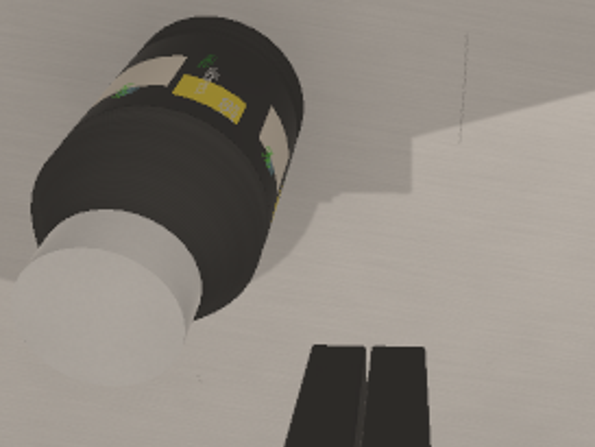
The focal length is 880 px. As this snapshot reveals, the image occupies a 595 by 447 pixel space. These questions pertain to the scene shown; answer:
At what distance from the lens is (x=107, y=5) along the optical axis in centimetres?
23.6

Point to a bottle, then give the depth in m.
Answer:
[158,201], 0.166 m

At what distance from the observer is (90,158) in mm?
172

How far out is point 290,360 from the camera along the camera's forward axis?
11.34 inches

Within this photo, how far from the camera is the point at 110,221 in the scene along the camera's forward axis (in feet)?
0.525

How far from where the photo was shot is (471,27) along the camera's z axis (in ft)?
0.738

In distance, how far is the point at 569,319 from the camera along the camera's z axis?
266mm

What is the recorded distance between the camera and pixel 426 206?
0.253 meters
